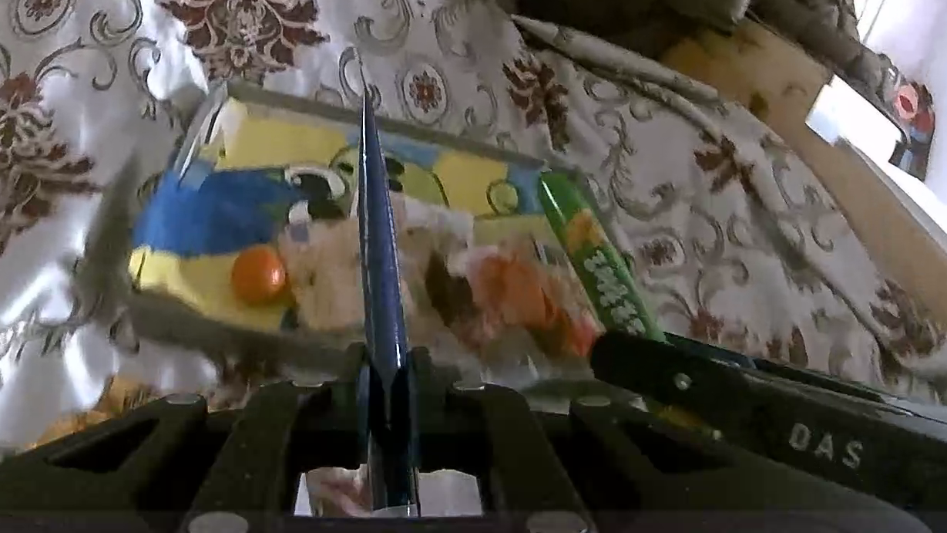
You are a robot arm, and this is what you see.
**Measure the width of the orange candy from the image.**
3.5 cm

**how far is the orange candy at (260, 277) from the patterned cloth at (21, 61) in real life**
27.8 cm

